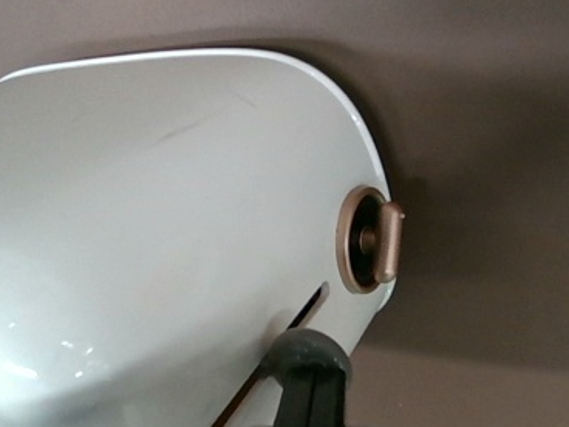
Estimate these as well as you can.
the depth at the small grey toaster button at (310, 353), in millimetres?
160

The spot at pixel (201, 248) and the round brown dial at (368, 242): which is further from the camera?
round brown dial at (368, 242)

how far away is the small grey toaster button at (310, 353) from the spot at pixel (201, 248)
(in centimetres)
4.0

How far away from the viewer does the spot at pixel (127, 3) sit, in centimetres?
27.2

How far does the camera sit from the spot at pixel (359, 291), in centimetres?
21.5

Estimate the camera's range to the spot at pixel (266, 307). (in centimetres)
17.3

